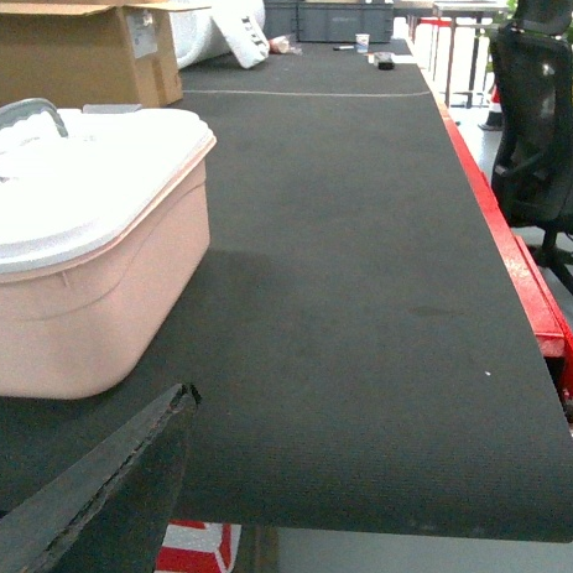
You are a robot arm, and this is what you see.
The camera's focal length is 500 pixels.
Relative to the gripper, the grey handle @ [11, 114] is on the left.
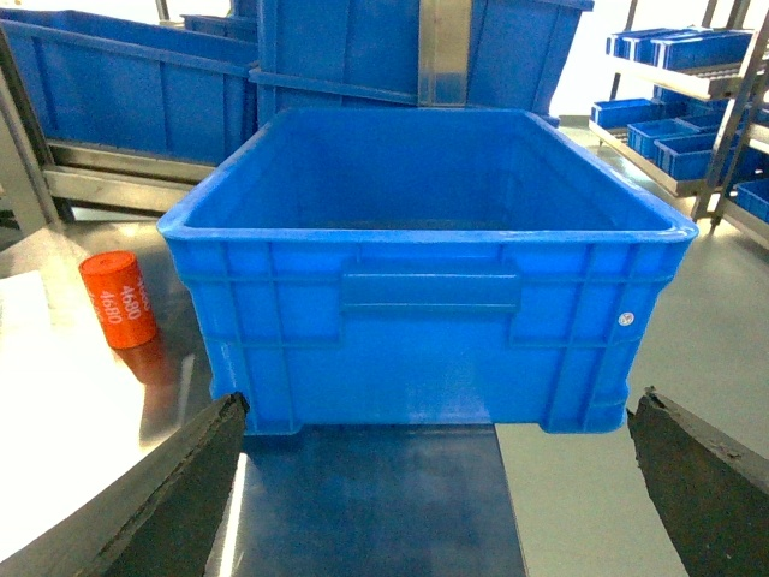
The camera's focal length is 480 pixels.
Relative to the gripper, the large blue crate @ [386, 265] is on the left.
